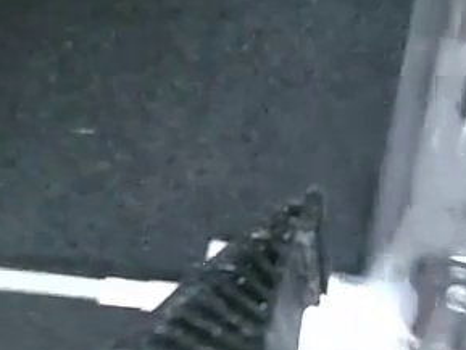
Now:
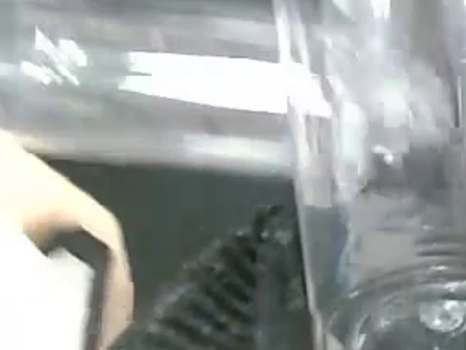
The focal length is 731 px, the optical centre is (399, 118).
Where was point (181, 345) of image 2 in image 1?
on the gripper
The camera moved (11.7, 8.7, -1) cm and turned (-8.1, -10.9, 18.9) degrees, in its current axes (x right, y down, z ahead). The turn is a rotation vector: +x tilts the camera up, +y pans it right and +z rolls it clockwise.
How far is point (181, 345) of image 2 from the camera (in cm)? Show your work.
Match in image 1: it moves with the camera, so can't triangulate
Depth: about 9.7 cm
